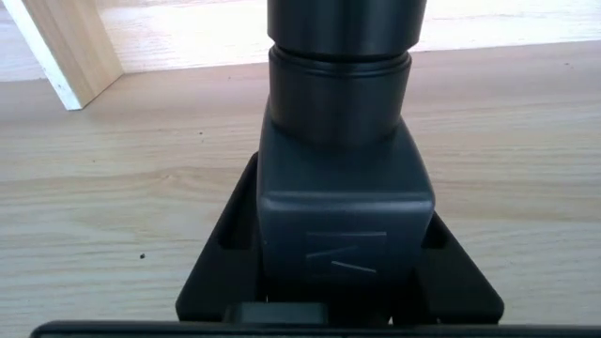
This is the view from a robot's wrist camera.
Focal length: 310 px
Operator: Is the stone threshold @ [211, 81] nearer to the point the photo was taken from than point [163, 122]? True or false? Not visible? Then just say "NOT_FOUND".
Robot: NOT_FOUND
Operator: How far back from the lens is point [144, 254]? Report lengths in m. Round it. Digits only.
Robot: 0.17
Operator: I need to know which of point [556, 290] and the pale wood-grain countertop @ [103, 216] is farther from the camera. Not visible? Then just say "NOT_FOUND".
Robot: pale wood-grain countertop @ [103, 216]
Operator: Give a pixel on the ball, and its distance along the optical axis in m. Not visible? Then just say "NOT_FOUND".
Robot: NOT_FOUND
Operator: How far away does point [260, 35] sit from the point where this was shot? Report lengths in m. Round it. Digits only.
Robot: 0.36
